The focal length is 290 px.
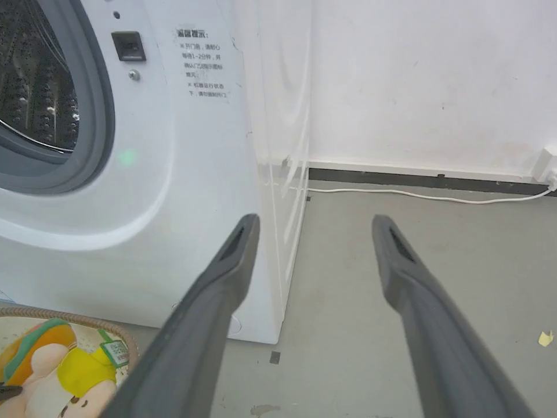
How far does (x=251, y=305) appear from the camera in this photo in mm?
418

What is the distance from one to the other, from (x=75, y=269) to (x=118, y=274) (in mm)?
71

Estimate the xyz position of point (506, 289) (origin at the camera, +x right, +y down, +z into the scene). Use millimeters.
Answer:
(490, 175, 557)

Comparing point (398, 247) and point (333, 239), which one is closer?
point (398, 247)

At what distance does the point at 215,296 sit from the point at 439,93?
30.63 inches

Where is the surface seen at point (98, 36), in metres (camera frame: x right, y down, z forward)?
(-0.143, -0.138, 0.233)

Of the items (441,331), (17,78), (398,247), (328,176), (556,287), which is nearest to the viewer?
(441,331)

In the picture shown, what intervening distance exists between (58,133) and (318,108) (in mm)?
555

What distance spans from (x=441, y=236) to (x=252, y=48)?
0.67 metres

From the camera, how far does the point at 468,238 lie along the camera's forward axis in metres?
0.67

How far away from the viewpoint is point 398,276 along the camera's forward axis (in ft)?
0.26

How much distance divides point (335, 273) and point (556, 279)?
0.50 meters

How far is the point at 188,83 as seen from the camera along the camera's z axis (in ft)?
0.73

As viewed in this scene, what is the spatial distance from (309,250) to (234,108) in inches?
19.93

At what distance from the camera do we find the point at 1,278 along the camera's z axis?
0.52 meters

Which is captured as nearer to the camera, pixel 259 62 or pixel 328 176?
pixel 259 62

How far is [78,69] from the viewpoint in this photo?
9.91 inches

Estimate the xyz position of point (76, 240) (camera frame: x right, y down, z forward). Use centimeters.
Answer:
(-27.6, 4.2, 41.1)

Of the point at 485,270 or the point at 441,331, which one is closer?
the point at 441,331

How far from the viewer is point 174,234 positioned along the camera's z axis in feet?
1.12

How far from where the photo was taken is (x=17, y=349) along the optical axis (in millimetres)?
348

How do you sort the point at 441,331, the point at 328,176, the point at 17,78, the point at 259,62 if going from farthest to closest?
the point at 328,176 > the point at 17,78 > the point at 259,62 > the point at 441,331

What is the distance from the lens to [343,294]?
59.2cm
